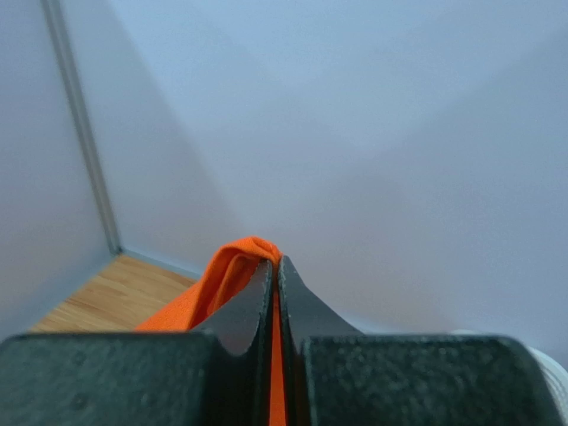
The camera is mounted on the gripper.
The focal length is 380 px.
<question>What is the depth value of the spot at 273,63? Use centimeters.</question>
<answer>68.3 cm.</answer>
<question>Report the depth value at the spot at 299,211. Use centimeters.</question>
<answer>83.4 cm.</answer>
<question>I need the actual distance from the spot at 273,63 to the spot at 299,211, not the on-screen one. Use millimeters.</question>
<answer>311 mm.</answer>
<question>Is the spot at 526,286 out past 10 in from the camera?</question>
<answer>Yep.</answer>
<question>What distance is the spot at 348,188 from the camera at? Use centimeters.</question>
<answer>75.5 cm.</answer>
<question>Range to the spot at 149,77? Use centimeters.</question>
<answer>81.5 cm.</answer>
